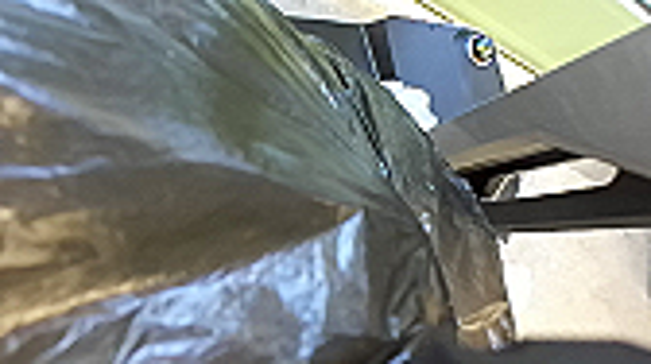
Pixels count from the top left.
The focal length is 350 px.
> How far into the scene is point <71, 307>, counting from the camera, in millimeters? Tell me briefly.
Seen from the camera, point <71, 307> lies at a depth of 90mm.
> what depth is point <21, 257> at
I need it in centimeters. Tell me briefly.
In camera coordinates, point <21, 257> has a depth of 9.0cm.
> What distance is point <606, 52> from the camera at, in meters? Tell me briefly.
The range from the camera to point <606, 52> is 0.163m.
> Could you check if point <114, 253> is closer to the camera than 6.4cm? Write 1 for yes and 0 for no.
0
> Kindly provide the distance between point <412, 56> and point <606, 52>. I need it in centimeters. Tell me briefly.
The real-world distance between point <412, 56> and point <606, 52> is approximately 43.4cm.
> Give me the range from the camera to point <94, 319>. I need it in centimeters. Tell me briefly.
The distance between the lens and point <94, 319> is 9.2cm.
